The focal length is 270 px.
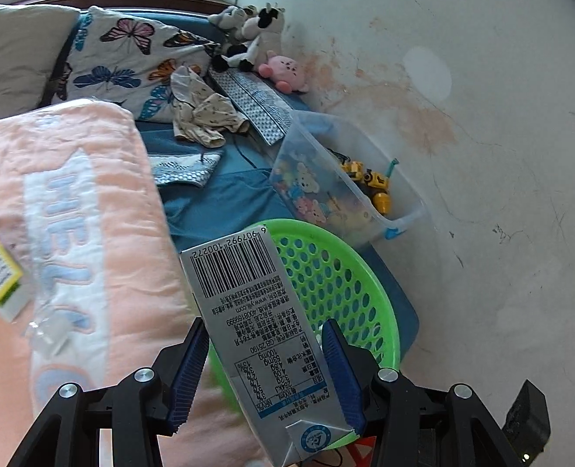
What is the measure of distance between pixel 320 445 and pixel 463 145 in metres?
0.848

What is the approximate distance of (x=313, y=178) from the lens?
2.421ft

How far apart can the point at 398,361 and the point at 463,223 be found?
59.8cm

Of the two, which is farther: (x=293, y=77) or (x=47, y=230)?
(x=293, y=77)

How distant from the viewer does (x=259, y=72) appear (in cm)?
94.8

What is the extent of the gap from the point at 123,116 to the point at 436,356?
114.9 cm

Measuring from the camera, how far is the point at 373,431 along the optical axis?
2.33 inches

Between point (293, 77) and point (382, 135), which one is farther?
point (293, 77)

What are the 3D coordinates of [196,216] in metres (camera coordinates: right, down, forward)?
(-0.233, -0.046, 0.668)

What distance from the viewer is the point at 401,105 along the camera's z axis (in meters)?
0.765

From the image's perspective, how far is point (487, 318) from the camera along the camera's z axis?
67.3 centimetres

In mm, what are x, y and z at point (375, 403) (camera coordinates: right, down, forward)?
(28, 50, 67)

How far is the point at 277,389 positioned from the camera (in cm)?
9.5

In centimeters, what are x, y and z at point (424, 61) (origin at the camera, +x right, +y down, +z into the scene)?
(44.8, -55.8, 65.3)

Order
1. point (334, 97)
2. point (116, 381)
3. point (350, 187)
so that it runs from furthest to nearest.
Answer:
point (334, 97) → point (350, 187) → point (116, 381)

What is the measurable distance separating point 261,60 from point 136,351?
3.661ft

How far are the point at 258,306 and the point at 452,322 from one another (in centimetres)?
93.1

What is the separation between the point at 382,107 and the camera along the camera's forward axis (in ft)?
2.681

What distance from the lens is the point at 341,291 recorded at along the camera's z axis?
0.401 metres

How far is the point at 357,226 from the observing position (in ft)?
2.267

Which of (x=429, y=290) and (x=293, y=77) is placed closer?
(x=429, y=290)

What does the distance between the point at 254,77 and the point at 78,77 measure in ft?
2.272

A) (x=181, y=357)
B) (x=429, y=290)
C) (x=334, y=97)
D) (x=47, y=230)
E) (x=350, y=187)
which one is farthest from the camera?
(x=334, y=97)
